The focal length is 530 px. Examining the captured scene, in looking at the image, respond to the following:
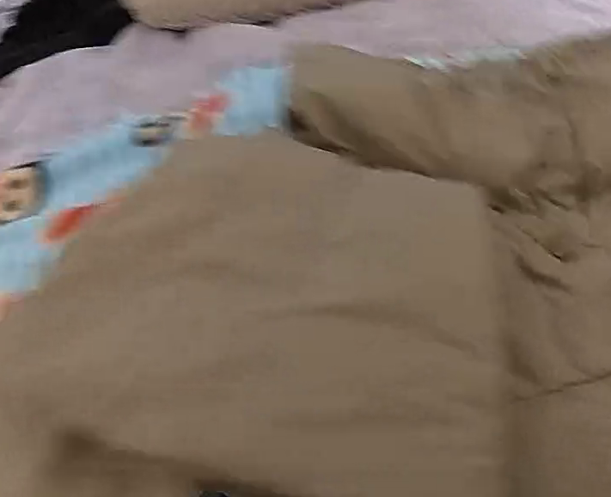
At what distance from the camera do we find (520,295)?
203mm

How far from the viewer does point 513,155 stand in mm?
237

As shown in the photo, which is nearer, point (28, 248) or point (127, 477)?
point (127, 477)

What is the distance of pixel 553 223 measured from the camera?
231mm

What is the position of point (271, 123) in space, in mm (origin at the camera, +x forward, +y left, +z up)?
(345, 24, 82)

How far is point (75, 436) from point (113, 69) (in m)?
0.457

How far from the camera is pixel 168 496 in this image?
0.516ft

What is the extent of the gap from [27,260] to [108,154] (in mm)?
93

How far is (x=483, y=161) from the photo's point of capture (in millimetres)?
236

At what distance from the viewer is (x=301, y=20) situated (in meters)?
0.525

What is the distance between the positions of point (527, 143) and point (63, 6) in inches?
27.55

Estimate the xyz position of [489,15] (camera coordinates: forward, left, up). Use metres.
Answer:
(0.484, -0.170, 0.245)

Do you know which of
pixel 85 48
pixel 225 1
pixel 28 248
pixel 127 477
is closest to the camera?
pixel 127 477

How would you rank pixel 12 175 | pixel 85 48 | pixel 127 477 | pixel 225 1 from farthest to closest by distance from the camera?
pixel 85 48, pixel 225 1, pixel 12 175, pixel 127 477

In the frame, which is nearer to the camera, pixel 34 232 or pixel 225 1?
pixel 34 232

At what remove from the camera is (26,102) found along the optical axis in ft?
1.706

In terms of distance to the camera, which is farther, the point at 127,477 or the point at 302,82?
the point at 302,82

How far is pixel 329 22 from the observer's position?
1.664 feet

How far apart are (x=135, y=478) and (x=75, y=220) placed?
0.204 metres

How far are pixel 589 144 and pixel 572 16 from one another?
13.63 inches

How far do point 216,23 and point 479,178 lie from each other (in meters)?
0.422

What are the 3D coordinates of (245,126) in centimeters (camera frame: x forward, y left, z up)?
(34.6, 4.2, 8.1)

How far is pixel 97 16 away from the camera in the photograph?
0.641 m
